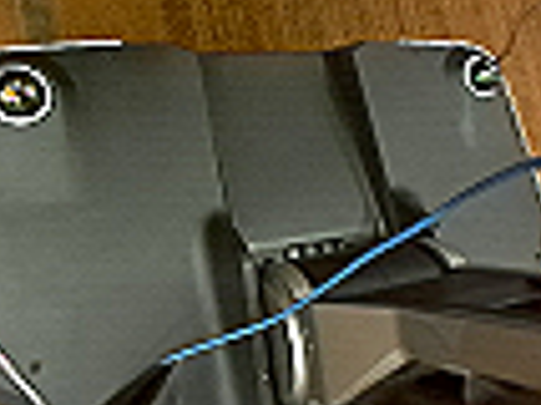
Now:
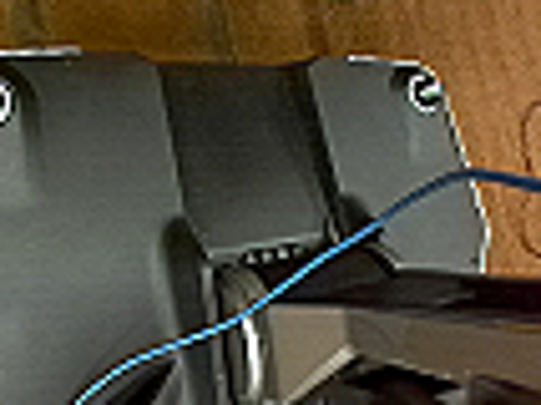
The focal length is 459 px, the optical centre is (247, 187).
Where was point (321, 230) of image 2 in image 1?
[369, 224]
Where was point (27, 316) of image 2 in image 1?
[71, 311]
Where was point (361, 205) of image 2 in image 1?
[414, 199]
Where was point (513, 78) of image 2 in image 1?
out of view
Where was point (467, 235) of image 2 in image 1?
[530, 229]
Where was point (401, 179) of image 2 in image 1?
[456, 169]
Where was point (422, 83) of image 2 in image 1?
[478, 67]
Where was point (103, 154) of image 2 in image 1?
[143, 147]
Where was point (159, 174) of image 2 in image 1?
[199, 167]
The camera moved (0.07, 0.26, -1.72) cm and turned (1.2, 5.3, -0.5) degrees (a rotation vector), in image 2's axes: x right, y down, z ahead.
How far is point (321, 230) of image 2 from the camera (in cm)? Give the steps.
Match in image 1: (369, 224)
Lens distortion: small
With the camera's turn undone = (369, 224) rotated by (-1.2, -5.3, 0.5) degrees = (324, 234)
Disparity in y = 234 - 230 = 4 px, too small to triangulate
Depth by eye ≈ 53.9 cm
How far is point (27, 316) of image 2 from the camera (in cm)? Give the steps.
Match in image 1: (71, 311)
Lens distortion: small
With the camera's turn undone = (71, 311) rotated by (-1.2, -5.3, 0.5) degrees = (18, 325)
Disparity in x = 18 - 27 = -9 px, too small to triangulate
Depth by eye ≈ 38.1 cm
